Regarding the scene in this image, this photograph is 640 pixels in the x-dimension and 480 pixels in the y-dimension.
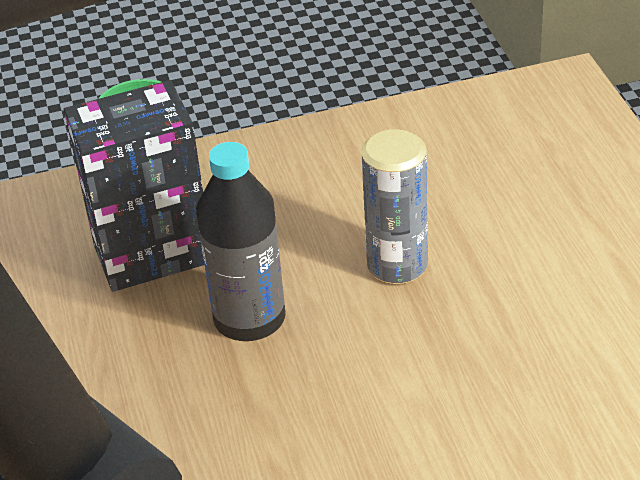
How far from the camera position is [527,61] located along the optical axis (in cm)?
264.2

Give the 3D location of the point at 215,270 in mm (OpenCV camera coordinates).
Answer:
(-84, 25, 1165)

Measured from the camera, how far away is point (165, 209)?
122.5 centimetres

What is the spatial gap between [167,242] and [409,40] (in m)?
1.641

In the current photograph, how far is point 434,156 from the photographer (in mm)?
1375

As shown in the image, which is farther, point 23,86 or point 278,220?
point 23,86

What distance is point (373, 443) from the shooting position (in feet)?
3.681

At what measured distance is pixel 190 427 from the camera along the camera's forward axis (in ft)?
3.756

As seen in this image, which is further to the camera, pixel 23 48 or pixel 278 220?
pixel 23 48

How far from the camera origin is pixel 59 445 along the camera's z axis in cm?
87.9

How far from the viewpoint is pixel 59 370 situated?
86.2 centimetres

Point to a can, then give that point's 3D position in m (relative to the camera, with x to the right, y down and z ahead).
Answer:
(395, 205), at (0.062, -0.028, 1.184)

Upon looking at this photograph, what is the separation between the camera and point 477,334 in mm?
1201

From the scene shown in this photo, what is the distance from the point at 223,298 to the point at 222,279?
0.022 m

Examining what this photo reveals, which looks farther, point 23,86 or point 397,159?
point 23,86

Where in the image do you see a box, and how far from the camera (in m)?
[139,182], 1.197 m

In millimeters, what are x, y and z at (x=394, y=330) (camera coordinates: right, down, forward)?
(62, 76, 1210)

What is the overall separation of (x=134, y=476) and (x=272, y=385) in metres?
0.264

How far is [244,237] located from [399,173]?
13.6 cm
